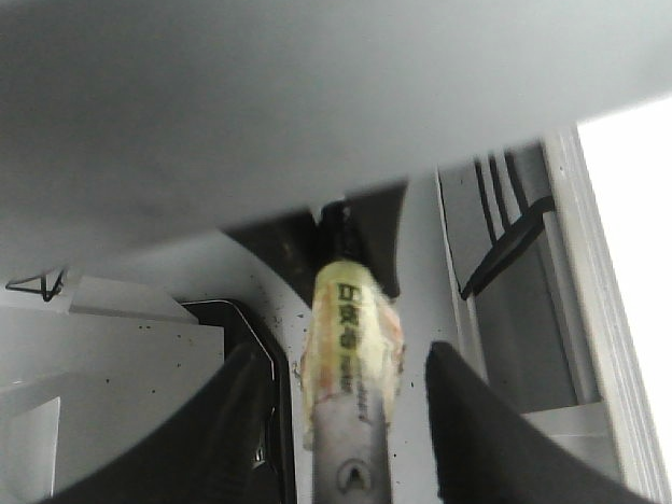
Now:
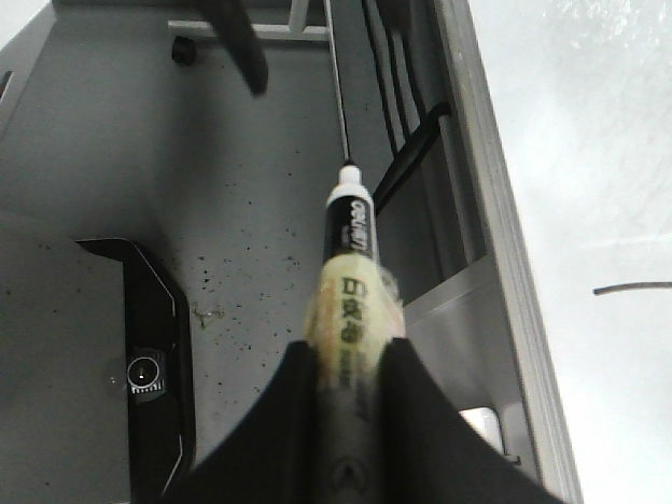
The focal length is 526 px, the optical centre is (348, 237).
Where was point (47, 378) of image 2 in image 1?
hidden
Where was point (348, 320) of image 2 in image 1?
moved
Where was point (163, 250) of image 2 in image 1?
[265, 307]
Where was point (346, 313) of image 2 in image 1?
moved
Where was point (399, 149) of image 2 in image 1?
[498, 237]
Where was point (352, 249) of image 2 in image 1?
moved
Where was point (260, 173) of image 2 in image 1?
hidden
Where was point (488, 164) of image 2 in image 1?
[603, 314]
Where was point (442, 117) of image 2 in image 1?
[546, 214]
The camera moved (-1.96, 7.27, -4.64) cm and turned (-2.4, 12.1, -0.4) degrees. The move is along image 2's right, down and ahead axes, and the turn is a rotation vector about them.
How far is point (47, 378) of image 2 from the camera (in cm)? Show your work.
In image 1: hidden, so can't triangulate
Depth by eye ≈ 60.8 cm
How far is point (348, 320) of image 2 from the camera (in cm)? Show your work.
In image 1: it moved, so can't triangulate
Depth by eye ≈ 11.7 cm
